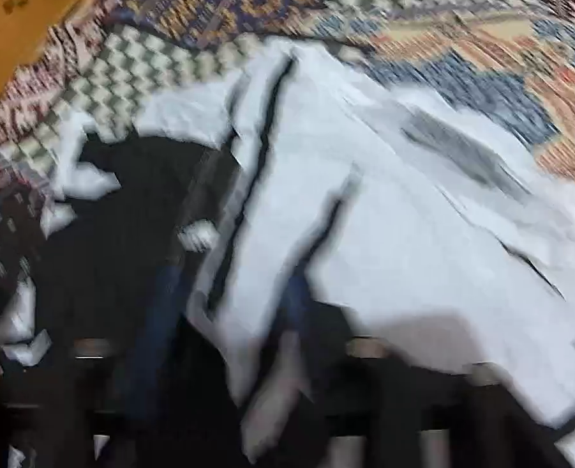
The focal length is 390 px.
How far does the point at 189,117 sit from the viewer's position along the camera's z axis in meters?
0.201

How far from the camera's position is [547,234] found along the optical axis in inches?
5.34

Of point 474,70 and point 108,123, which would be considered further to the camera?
point 108,123

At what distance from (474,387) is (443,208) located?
8.7 centimetres

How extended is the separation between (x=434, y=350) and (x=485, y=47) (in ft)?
0.660

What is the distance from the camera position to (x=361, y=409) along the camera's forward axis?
0.237 ft

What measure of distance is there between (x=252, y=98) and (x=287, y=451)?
164 mm

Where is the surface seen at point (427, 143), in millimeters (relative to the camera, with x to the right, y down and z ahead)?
(61, -37, 159)

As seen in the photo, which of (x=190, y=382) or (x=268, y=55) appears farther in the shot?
(x=268, y=55)

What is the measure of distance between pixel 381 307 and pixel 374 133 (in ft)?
0.251

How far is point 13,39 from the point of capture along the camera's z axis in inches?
16.55

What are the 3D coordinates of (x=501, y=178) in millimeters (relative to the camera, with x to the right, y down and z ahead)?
(92, -20, 149)

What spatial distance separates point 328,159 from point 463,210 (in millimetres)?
61

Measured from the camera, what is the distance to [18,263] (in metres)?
0.205

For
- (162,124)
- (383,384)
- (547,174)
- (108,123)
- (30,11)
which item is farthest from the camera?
(30,11)

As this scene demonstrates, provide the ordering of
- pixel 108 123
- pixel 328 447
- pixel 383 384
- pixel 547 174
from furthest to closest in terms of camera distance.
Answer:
pixel 108 123, pixel 547 174, pixel 328 447, pixel 383 384

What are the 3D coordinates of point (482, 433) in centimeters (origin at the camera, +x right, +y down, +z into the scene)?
(3.9, 4.0, 6.4)

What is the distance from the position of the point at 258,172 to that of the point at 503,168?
10.8 centimetres

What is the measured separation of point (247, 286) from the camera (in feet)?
0.494

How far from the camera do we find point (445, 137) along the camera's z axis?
0.157m

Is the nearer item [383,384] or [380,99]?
[383,384]

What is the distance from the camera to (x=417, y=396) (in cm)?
7.1

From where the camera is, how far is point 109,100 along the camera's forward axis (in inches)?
12.60
